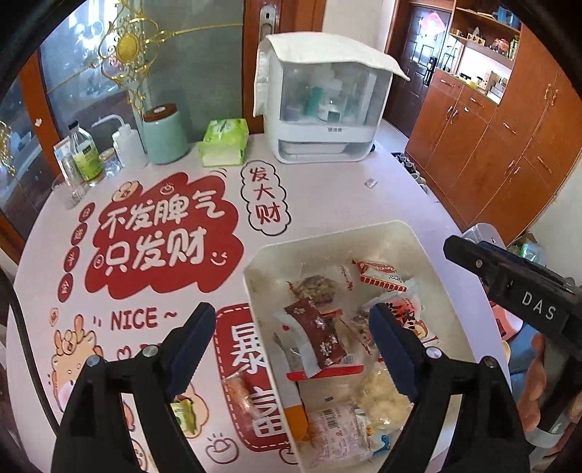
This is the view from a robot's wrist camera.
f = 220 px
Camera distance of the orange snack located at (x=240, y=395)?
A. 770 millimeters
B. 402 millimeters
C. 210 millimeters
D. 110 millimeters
C

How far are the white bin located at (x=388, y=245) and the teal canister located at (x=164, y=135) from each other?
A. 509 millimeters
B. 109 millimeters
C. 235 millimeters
A

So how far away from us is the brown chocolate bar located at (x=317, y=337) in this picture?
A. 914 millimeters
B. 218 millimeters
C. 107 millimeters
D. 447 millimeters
B

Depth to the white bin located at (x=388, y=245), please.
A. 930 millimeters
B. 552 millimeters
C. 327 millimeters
C

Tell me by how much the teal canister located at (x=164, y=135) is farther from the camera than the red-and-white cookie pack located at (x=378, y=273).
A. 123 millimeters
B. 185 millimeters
A

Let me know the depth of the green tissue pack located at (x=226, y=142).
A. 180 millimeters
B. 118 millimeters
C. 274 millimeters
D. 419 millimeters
D

